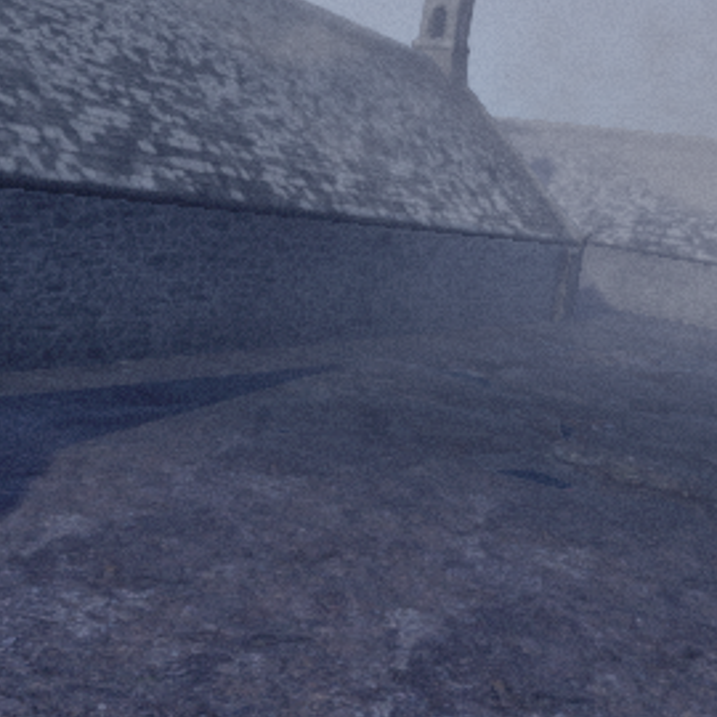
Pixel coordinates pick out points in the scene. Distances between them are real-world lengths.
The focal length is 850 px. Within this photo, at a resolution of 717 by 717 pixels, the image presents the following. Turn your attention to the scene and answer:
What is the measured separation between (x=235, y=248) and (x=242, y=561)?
9.10 meters

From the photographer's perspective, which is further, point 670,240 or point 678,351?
point 670,240

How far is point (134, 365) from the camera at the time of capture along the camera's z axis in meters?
15.0

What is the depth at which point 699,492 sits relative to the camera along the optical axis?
41.0 ft

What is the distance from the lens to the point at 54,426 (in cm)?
1132

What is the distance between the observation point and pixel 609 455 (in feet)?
45.1

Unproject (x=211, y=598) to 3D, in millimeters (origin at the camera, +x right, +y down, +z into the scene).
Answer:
(-1159, 1842, 7673)

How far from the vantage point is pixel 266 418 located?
42.7 feet

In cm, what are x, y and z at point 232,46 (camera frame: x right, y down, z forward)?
(-309, -760, 1987)

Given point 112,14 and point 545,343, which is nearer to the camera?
point 112,14

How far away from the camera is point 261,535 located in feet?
29.6

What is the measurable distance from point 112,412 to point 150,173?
14.8ft

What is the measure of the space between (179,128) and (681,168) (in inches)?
1259

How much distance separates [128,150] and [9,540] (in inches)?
321

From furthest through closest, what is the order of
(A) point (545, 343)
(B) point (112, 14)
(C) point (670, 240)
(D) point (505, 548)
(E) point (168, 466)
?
(C) point (670, 240), (A) point (545, 343), (B) point (112, 14), (E) point (168, 466), (D) point (505, 548)

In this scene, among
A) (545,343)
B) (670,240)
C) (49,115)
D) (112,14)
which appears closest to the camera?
(49,115)

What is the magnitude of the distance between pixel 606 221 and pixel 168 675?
3643 centimetres

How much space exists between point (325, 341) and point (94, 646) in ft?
43.0

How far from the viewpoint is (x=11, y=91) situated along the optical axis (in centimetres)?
1332

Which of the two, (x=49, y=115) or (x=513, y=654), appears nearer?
(x=513, y=654)

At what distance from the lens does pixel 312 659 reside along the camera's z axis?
699cm

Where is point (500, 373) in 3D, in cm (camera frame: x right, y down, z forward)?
(318, 20, 1911)

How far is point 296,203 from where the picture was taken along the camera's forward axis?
57.3 feet
